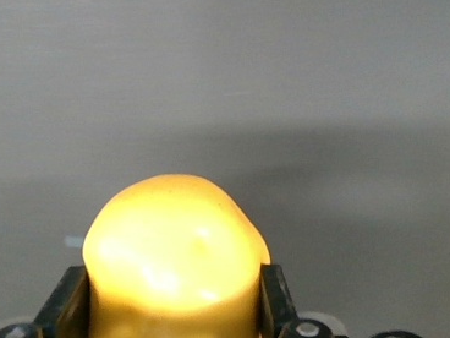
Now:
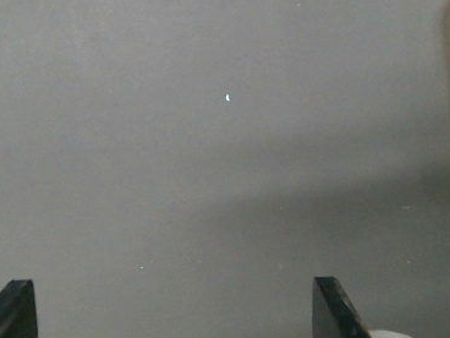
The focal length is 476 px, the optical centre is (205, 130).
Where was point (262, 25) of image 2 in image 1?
[153, 122]
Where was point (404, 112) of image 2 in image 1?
[387, 316]
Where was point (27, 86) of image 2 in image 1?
out of view
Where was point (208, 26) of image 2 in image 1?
[49, 106]
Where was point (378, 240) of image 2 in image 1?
out of view
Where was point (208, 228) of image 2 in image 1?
out of view
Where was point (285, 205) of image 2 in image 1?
out of view
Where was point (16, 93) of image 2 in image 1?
out of view
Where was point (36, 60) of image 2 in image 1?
out of view
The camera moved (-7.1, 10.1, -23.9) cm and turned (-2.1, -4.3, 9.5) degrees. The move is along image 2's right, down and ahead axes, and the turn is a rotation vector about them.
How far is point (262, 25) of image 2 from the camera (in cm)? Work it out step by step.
Match in image 1: (153, 122)
Lens distortion: small
With the camera's turn undone = (153, 122) rotated by (2.1, 4.3, -9.5) degrees = (187, 110)
Shift in y = 110 - 25 = 85 px
Pixels from centre = 110 - 130 = -20 px
Depth = (focal length * move down - pixels from centre * move ahead) / shift = (476 * 10.1 - (-20) * (-23.9)) / 85 = (4807.6 - 478) / 85 = 4329.6 / 85 = 50.9 cm
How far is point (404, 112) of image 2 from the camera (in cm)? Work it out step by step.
Match in image 1: (387, 316)
Lens distortion: small
With the camera's turn undone = (387, 316) rotated by (2.1, 4.3, -9.5) degrees = (454, 266)
Shift in y = 266 - 112 = 154 px
Pixels from centre = 266 - 130 = 136 px
Depth = (focal length * move down - pixels from centre * move ahead) / shift = (476 * 10.1 - 136 * (-23.9)) / 154 = (4807.6 - (-3250.4)) / 154 = 8058 / 154 = 52.3 cm
